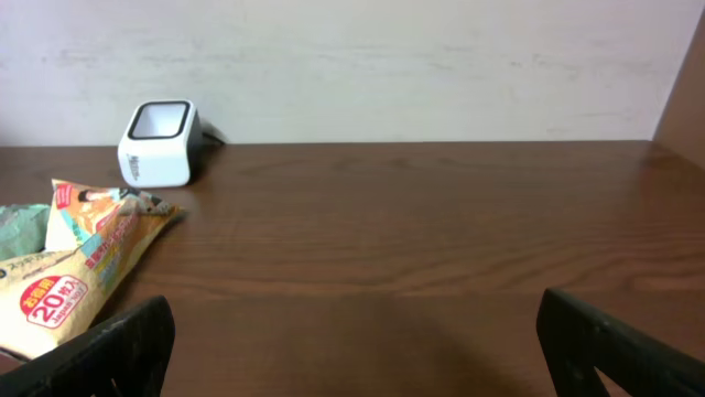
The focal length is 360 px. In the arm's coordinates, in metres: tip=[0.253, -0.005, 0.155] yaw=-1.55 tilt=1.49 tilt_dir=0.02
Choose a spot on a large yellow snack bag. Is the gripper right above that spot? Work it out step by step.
Large yellow snack bag: at (60, 281)
Going straight down, the gripper lands: below the picture
Gap right in the picture ≈ -0.219 m
Gap up in the picture ≈ 0.132 m
Picture right, in the arm's axes = (cos(yaw), sin(yaw)) = (cos(-1.55), sin(-1.55)) = (0.021, -1.000)
Picture up, in the arm's axes = (-sin(yaw), cos(yaw)) = (1.000, 0.021)
Move = gap right × picture right + gap up × picture up = -0.219 × (0.021, -1.000) + 0.132 × (1.000, 0.021) = (0.127, 0.222) m
Goal = tip + move = (0.253, -0.005) + (0.127, 0.222) = (0.380, 0.217) m
Distance to move = √(0.127² + 0.222²) = 0.256 m
Lined up (within 0.02 m)? 0.256 ≥ 0.02, so no
